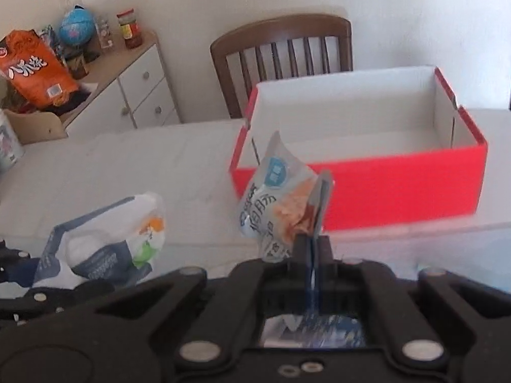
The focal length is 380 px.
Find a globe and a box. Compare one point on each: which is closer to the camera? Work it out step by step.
Globe: at (77, 28), depth ≈ 109.3 cm
Box: at (387, 179), depth ≈ 39.6 cm
Compare the depths: 39.6 < 109.3
Closer to the camera: box
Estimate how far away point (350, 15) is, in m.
1.187
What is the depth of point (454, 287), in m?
0.082
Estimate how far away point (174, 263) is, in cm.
43.4
